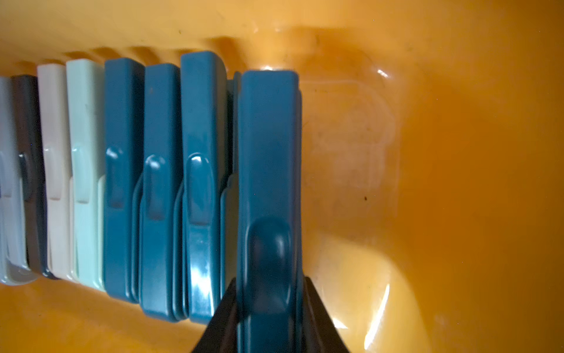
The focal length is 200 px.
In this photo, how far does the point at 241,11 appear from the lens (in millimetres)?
92

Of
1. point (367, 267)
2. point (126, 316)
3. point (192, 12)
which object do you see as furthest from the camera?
point (126, 316)

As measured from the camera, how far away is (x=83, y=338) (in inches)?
6.83

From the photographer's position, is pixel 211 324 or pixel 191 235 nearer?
pixel 211 324

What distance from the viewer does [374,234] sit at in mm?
117

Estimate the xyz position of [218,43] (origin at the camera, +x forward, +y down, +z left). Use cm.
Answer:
(11.5, -7.2, 3.3)

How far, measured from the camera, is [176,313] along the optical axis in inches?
4.44

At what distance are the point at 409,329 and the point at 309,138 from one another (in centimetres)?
12.0

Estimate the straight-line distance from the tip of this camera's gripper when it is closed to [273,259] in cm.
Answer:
2.8

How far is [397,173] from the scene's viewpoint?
11.1cm

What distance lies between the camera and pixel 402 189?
0.365ft

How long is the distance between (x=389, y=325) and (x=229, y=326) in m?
0.104

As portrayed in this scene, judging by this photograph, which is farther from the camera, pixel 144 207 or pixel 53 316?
pixel 53 316

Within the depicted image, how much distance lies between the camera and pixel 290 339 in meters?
0.077

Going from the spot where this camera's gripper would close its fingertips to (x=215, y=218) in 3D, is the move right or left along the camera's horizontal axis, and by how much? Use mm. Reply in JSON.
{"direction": "left", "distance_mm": 32}

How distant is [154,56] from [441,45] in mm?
162

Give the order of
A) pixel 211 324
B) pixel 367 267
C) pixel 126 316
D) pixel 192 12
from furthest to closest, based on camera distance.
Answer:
1. pixel 126 316
2. pixel 367 267
3. pixel 192 12
4. pixel 211 324

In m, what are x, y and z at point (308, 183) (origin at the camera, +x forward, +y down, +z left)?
(0.126, 0.004, -0.021)

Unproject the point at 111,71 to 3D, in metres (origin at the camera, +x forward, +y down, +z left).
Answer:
(0.117, -0.058, 0.097)

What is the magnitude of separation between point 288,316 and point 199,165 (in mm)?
76

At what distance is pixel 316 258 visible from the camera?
0.128 metres

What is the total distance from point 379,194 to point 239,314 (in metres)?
0.093

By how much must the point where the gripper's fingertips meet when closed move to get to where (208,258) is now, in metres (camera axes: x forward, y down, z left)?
(0.011, -0.010, 0.036)

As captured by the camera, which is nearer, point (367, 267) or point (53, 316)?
point (367, 267)

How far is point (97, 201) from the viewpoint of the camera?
12.8cm

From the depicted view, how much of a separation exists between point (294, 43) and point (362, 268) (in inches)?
5.03

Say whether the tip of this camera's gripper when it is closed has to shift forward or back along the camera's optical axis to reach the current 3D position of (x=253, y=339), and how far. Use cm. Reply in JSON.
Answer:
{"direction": "back", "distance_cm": 1.8}
